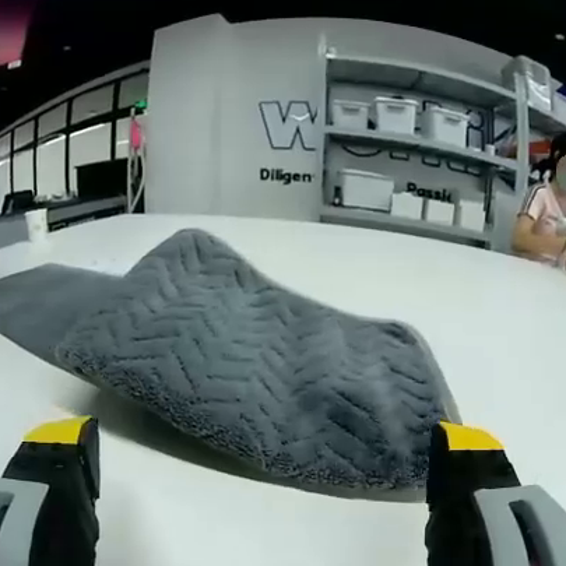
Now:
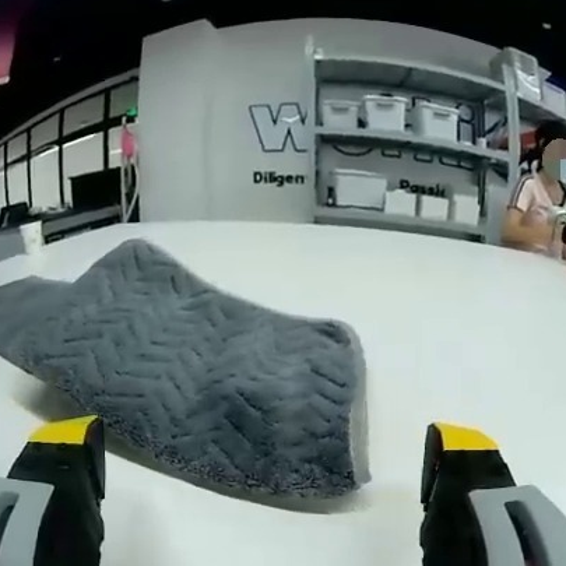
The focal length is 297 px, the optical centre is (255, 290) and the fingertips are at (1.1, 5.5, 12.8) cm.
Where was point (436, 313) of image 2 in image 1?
[447, 317]
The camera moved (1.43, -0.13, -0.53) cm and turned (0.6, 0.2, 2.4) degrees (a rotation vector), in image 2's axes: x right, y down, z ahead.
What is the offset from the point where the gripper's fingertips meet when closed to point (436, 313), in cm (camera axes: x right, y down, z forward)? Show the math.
Same point in image 1: (447, 317)
Lens distortion: too large to triangulate
Depth ~ 29.8 cm
Right of the camera ~ 21.0 cm
Down from the camera ~ 2.7 cm
Offset = (right, down, depth) - fingertips = (21.0, 2.7, 29.8) - (1.1, 5.5, 12.8) = (19.9, -2.8, 17.0) cm
Between the fingers? no
